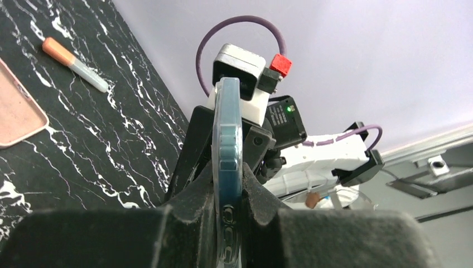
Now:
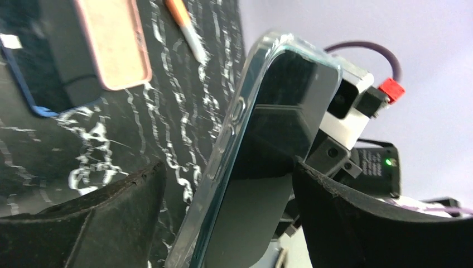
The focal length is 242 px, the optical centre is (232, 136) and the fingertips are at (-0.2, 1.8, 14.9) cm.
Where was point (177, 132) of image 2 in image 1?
[104, 162]
